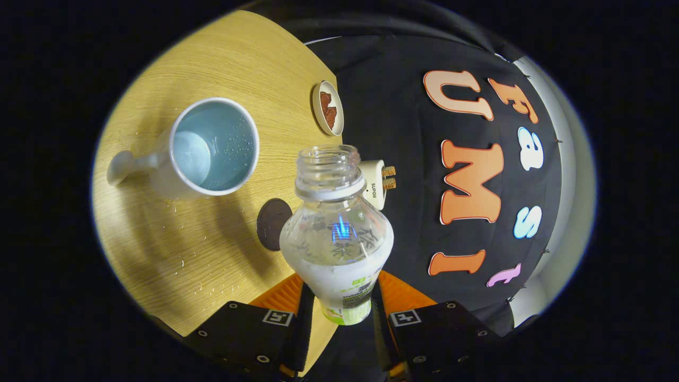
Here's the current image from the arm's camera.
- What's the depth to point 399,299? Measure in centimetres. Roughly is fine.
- About 9 cm
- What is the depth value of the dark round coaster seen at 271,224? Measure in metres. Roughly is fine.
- About 0.31 m
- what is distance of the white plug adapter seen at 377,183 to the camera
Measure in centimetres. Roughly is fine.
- About 40 cm
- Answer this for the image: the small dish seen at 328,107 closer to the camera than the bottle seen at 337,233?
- Nope
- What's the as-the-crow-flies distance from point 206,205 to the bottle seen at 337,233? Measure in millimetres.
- About 215 mm
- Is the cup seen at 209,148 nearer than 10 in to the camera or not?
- Yep
